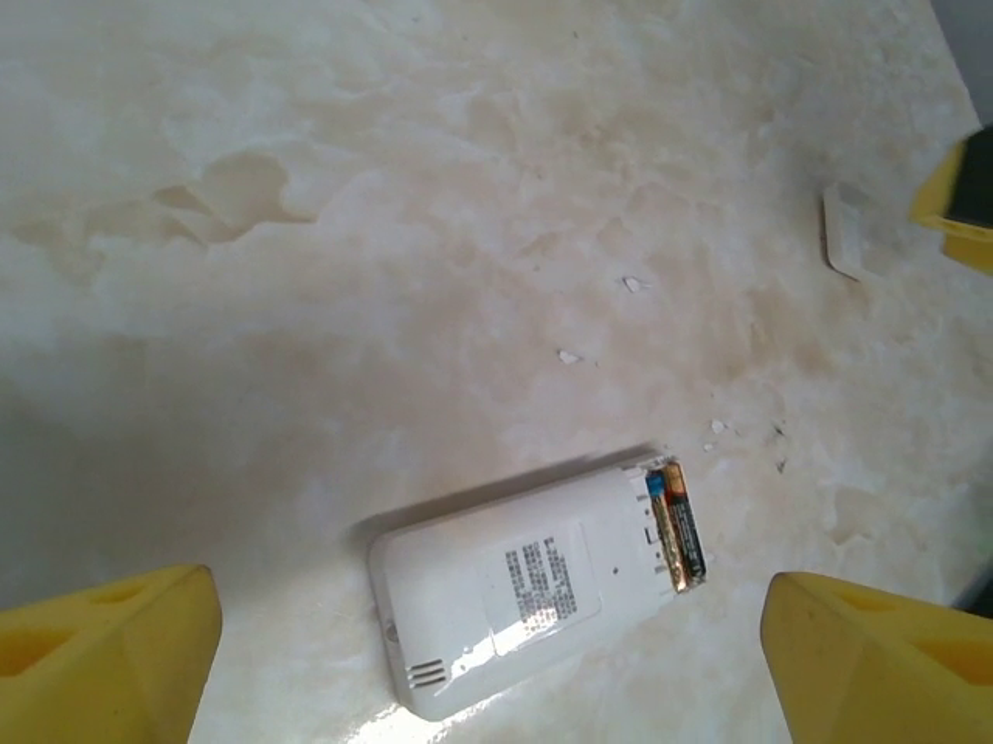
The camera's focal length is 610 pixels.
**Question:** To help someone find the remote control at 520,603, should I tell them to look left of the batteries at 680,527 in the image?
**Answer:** yes

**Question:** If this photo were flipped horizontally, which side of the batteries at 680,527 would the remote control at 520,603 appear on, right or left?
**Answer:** right

